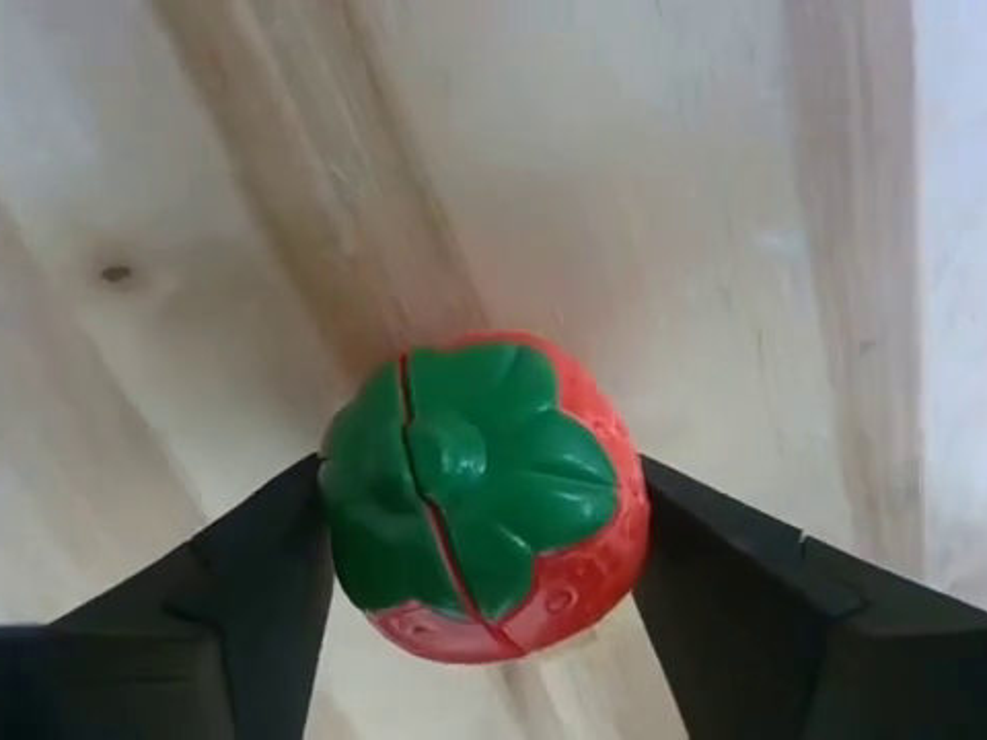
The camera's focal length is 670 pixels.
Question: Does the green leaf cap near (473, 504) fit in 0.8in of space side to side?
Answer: No.

